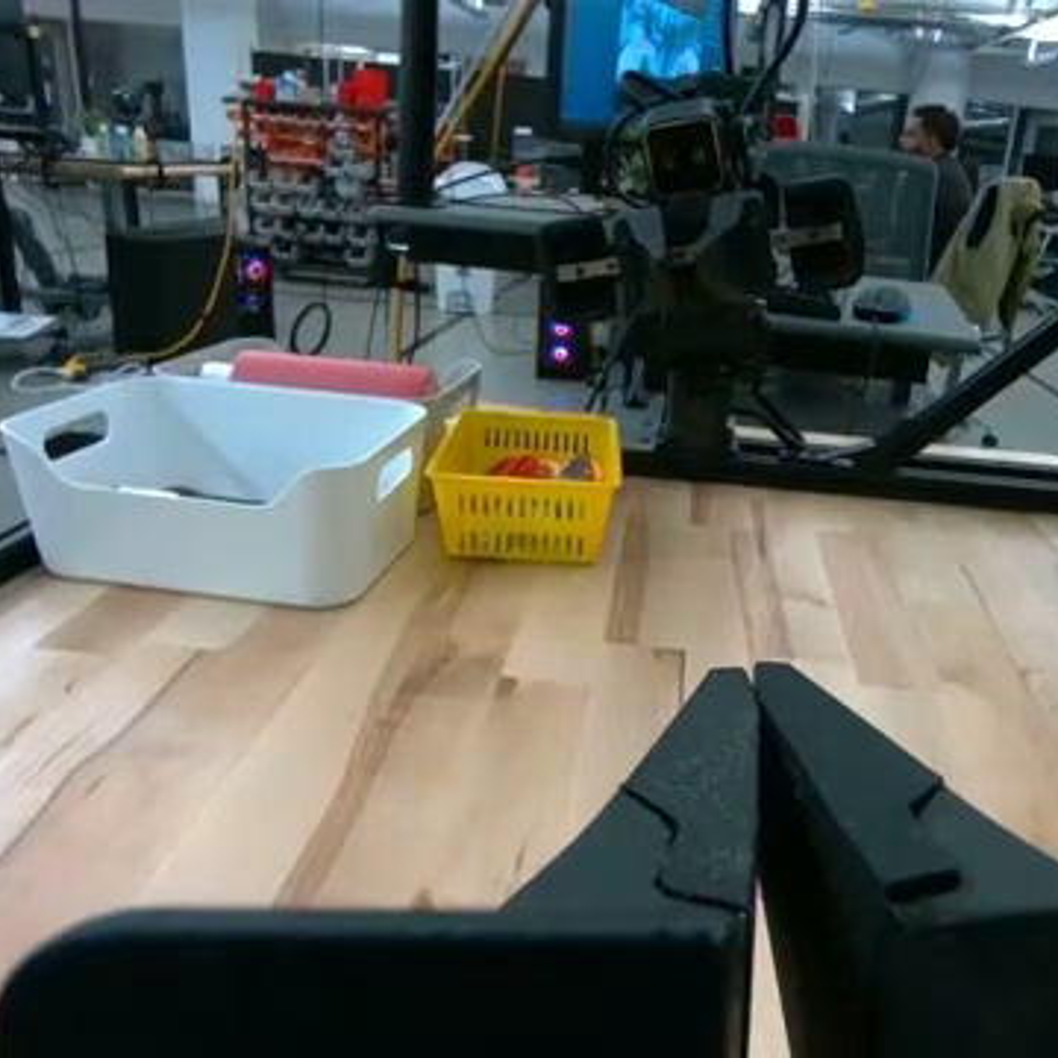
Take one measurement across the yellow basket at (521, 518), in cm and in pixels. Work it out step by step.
Real size ≈ 10.6 cm
Edges: (432, 481), (614, 491)
Size in pixels = √((614 − 432)² + (491 − 481)²) = 182 px
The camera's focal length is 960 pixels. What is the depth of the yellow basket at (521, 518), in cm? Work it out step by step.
Distance = focal length × real size / size in pixels = 960 × 10.6 / 182 = 55.9 cm
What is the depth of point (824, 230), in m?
0.56
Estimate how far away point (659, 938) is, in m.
0.04
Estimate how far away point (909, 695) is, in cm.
47.1
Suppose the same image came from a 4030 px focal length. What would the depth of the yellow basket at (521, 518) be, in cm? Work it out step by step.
Distance = focal length × real size / size in pixels = 4030 × 10.6 / 182 = 234.7 cm
